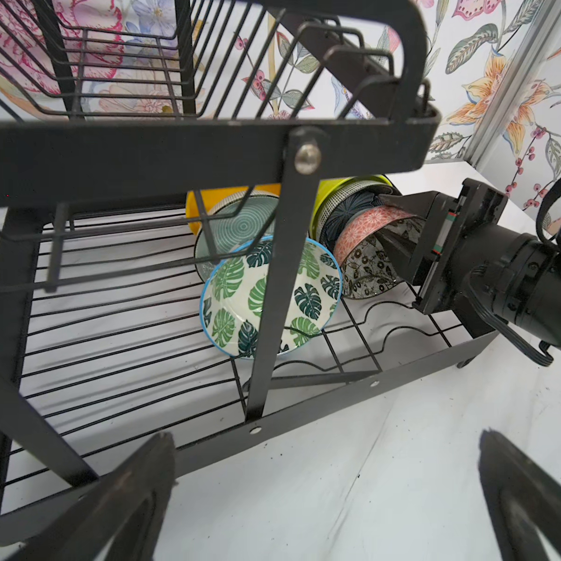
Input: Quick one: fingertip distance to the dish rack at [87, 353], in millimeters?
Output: approx. 276 millimeters
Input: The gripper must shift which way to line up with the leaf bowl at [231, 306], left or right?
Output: left
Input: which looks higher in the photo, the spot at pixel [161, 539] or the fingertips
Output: the fingertips
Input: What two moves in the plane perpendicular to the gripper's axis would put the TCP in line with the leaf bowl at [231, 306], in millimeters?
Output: left: 86 millimeters / down: 69 millimeters
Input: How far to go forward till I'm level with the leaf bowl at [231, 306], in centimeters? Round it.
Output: approx. 19 centimeters
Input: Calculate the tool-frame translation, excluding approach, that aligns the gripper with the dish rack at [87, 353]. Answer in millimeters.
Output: left: 207 millimeters / down: 94 millimeters
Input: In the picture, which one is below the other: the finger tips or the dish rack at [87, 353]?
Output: the finger tips
